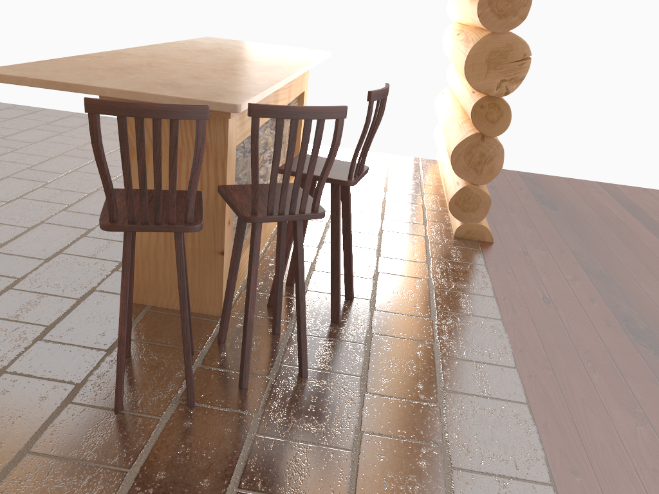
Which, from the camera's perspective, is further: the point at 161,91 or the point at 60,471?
the point at 161,91

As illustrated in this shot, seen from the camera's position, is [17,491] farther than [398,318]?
No

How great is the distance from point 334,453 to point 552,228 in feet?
12.0

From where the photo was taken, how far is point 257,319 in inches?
128

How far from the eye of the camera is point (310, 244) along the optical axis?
4.31 meters

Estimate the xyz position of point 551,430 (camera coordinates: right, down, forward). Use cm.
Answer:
(102, 84, 262)

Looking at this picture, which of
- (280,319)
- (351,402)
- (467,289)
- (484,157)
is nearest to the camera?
(351,402)

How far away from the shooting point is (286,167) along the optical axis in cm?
227

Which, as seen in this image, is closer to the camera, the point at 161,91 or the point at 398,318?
the point at 161,91

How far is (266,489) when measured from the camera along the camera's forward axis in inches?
84.1

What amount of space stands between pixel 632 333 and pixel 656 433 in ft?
3.28

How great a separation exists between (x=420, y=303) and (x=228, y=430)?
1.63m

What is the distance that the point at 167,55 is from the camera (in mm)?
3716

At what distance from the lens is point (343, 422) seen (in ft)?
8.27

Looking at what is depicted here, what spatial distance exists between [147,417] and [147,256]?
1.01 meters

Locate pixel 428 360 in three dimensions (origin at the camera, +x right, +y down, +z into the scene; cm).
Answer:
(53, 60, 304)

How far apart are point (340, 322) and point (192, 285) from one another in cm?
86

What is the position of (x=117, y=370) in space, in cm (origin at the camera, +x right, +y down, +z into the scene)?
(-89, 52, 238)

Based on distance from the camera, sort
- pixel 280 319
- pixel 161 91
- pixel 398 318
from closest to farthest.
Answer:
pixel 161 91
pixel 280 319
pixel 398 318

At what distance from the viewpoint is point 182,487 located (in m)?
2.11

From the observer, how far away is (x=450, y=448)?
8.02ft

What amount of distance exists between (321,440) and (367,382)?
1.58ft

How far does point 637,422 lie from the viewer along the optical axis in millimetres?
2736
